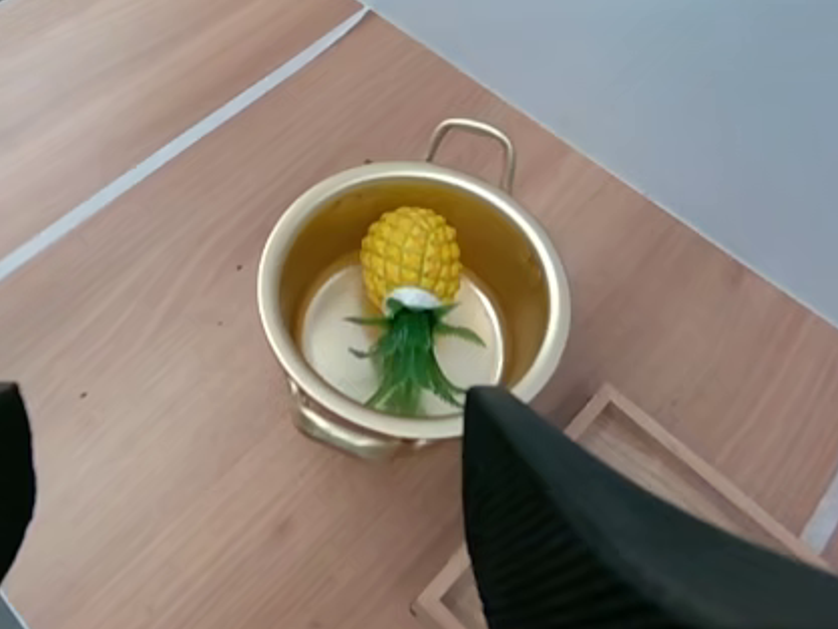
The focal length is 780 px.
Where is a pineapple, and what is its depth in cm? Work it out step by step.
Position in the image: (406, 250)
Edges: (387, 213), (429, 391)
Span in the image = √((429 − 387)² + (391 − 213)²) = 183 px
Actual span ≈ 10.5 cm
Depth = focal length × actual span ÷ span in the image = 780 × 10.5 ÷ 183 = 44.8 cm
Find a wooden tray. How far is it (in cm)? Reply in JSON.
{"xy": [613, 427], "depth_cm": 43.4}
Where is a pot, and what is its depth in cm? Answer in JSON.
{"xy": [515, 296], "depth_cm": 45.4}
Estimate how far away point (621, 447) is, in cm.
42.8
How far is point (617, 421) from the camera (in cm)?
43.4
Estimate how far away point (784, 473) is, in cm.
43.2
